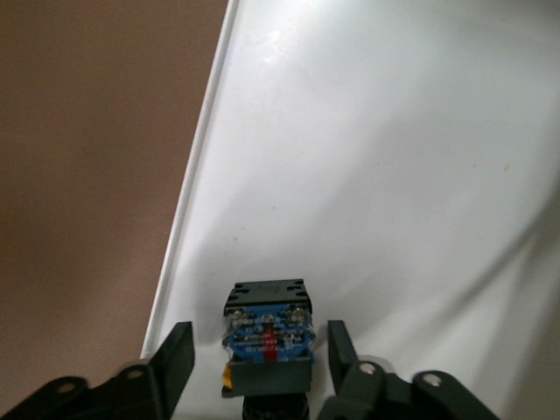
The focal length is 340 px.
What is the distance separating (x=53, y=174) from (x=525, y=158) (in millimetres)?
276

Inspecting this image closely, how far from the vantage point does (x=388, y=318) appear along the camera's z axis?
0.165 m

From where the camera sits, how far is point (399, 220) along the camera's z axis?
0.158 meters

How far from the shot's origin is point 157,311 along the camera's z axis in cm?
16.6

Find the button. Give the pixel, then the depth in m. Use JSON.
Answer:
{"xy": [267, 336], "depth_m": 0.135}

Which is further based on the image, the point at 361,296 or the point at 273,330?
the point at 361,296

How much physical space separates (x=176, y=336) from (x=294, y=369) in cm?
5.0

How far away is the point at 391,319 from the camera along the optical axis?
0.165 meters

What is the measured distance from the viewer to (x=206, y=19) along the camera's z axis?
0.703 feet

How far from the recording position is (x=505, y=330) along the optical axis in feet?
0.544

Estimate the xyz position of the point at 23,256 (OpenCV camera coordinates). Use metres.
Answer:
(-0.183, 0.032, 0.236)

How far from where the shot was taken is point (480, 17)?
0.145m

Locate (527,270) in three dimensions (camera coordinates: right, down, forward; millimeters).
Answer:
(118, 29, 161)

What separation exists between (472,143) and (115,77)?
0.214m

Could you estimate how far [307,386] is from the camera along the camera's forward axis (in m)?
0.137

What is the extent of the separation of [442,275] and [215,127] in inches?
5.02

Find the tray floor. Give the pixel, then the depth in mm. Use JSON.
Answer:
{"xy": [394, 157], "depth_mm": 155}

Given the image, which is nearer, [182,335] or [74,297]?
[182,335]

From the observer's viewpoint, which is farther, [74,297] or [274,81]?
[74,297]
